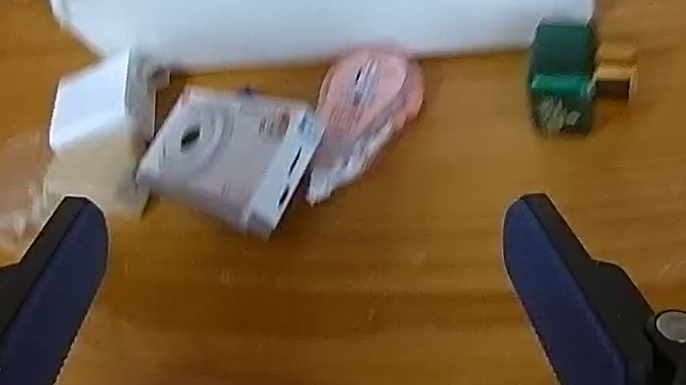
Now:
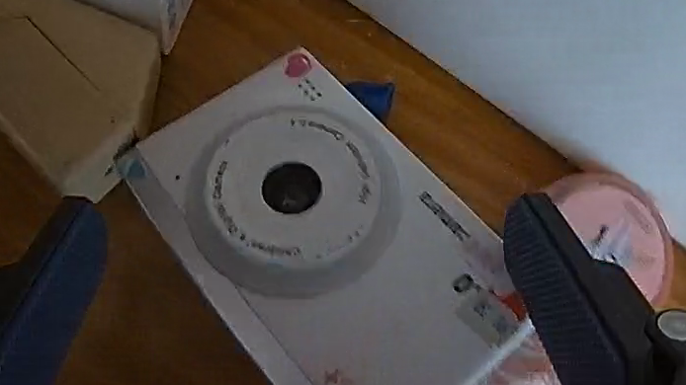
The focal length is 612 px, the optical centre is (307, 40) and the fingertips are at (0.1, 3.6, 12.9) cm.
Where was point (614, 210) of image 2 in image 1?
[363, 63]
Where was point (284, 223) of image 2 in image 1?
[191, 152]
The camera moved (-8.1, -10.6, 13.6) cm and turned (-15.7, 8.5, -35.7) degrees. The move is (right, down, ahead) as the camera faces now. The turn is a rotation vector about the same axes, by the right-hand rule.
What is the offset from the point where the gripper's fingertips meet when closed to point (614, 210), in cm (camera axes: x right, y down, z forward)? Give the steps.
In image 1: (363, 63)
Lens distortion: too large to triangulate
Estimated depth: about 14.1 cm
Right of the camera: about 8.0 cm
Down from the camera: about 4.4 cm
From the fingertips = (right, down, depth) - fingertips = (8.0, 4.4, 14.1) - (0.1, 3.6, 12.9) = (7.9, 0.8, 1.2) cm
Between the fingers? no
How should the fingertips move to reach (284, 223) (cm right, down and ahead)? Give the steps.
In image 1: (191, 152)
Lens distortion: small
Corrected for the turn = (191, 152) rotated by (15.7, -8.5, 35.7) degrees = (104, -127)
Shift in y = -127 - 223 = -350 px
Pixels from centre = -127 - 40 = -167 px
Depth = (focal length * move down - pixels from centre * move ahead) / shift = (612 * (-10.6) - (-167) * 13.6) / (-350) = (-6487.2 - (-2271.2)) / (-350) = -4216 / (-350) = 12.0 cm
Right of the camera = (x - centre x) * depth / focal length = (284 - 307) * 12.0 / 612 = -0.5 cm
Down from the camera = (y - centre y) * depth / focal length = (223 - 40) * 12.0 / 612 = 3.6 cm
From the fingertips = (right, down, depth) - fingertips = (-0.5, 3.6, 12.0) - (0.1, 3.6, 12.9) = (-0.6, 0.0, -0.9) cm
Between the fingers? yes
